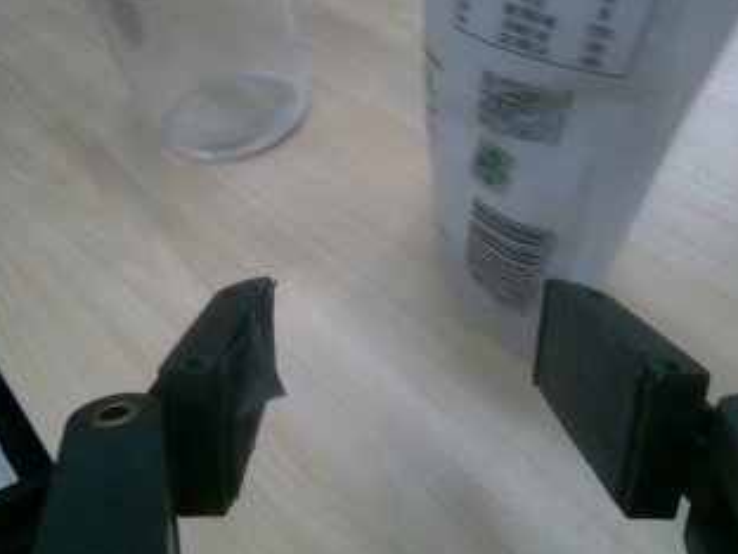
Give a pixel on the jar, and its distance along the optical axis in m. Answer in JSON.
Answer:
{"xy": [211, 67], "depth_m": 0.198}

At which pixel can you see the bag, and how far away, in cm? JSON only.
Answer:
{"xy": [557, 138], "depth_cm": 11.9}

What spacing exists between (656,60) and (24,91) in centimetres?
32.0

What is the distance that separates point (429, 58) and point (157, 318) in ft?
0.416

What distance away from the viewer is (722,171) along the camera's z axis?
206 millimetres

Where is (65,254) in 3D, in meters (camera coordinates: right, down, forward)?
(-0.125, -0.009, 0.206)

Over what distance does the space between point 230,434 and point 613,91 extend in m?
0.098

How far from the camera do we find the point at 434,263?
0.189m

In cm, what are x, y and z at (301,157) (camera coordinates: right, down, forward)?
(-3.0, -5.4, 23.0)

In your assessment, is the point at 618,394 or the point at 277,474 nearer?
the point at 618,394

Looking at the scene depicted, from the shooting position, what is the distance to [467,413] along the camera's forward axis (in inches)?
5.99

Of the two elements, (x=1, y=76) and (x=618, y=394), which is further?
(x=1, y=76)

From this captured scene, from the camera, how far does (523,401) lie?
0.502 feet

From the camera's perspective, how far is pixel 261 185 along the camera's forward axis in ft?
0.724

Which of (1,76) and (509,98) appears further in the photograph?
(1,76)

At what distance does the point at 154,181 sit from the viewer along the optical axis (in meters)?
0.229

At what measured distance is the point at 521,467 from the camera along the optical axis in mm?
142

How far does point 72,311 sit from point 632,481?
0.621ft

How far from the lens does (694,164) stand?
0.686ft
